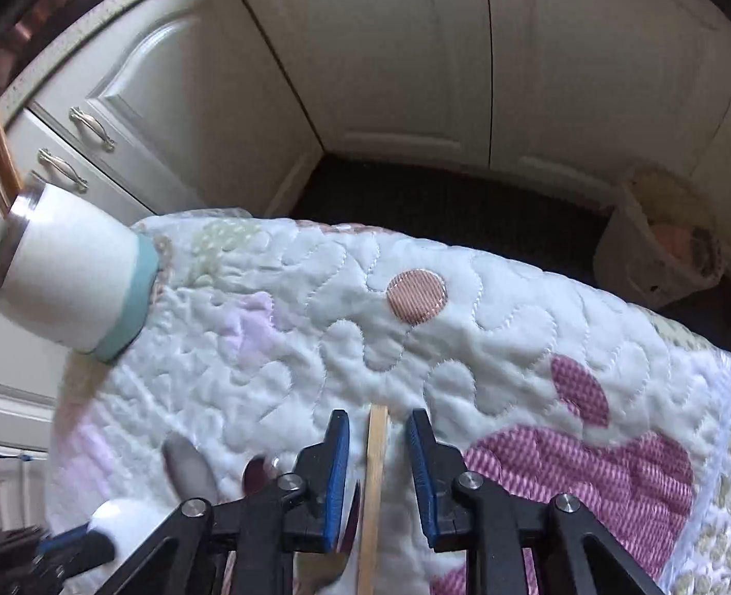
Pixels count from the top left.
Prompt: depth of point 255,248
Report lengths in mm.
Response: 171 mm

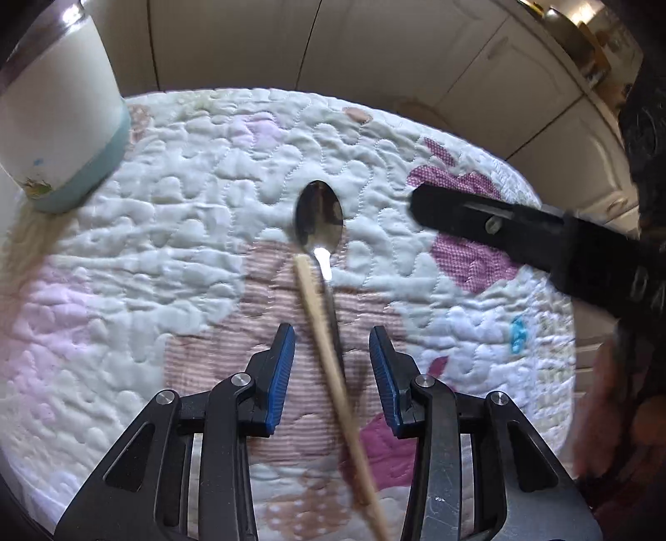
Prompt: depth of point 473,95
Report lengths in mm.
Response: 598 mm

